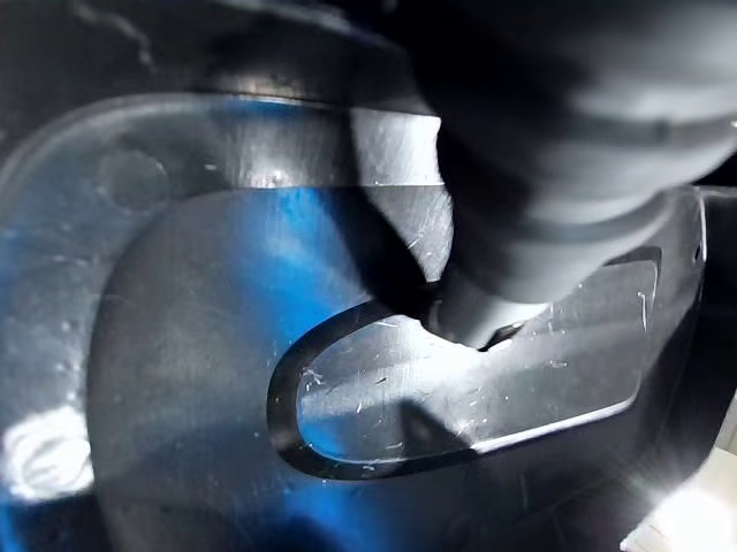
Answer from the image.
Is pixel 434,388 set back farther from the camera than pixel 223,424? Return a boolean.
True

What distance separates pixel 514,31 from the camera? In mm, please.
60

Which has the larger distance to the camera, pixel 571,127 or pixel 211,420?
pixel 211,420

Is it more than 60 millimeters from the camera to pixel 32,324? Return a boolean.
True

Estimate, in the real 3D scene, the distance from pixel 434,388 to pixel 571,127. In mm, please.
116

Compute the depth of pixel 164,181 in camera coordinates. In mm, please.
134

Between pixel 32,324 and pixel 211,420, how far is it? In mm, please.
73

